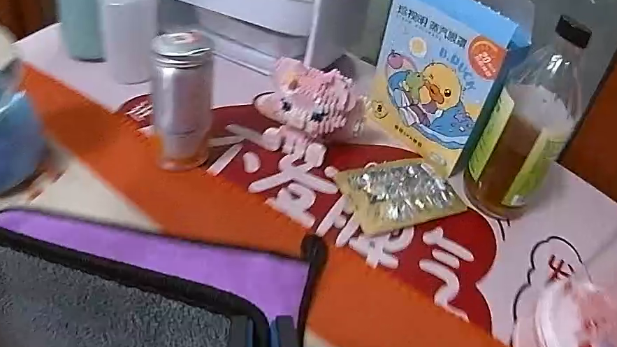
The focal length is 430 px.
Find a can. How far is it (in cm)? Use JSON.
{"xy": [182, 55], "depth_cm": 30.2}
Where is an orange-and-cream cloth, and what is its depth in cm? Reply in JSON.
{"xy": [411, 317], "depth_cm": 29.6}
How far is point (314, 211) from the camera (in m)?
0.356
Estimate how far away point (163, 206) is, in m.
0.346
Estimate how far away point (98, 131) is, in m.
0.401
